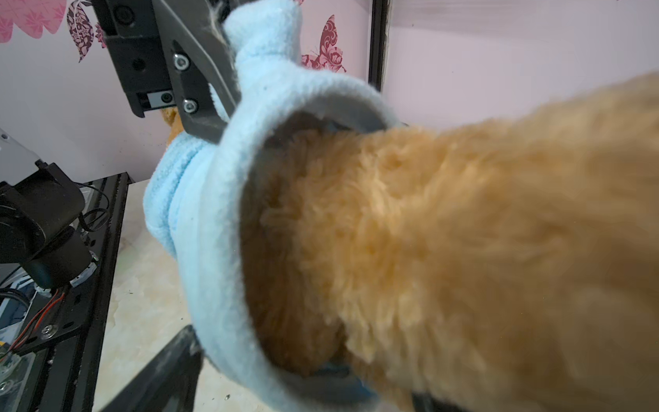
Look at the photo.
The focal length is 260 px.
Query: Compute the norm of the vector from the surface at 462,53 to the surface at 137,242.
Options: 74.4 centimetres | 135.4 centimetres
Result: 74.4 centimetres
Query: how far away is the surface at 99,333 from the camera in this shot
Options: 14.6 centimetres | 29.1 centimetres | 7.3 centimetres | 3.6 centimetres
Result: 29.1 centimetres
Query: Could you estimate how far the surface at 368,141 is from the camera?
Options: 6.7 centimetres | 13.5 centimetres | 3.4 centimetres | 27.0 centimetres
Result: 6.7 centimetres
